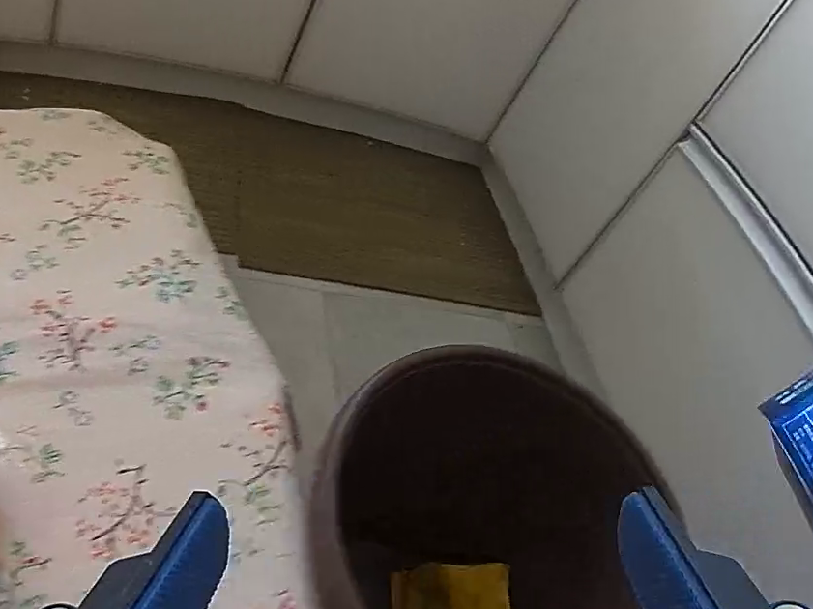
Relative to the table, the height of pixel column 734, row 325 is 5.1 cm.
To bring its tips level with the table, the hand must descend 17.5 cm.
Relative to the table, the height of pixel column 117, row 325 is 0.0 cm.
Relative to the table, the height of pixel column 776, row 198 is 17.8 cm.
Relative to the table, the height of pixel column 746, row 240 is 11.9 cm.
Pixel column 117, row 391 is 0.0 cm above the table.
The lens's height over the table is 28.3 cm.
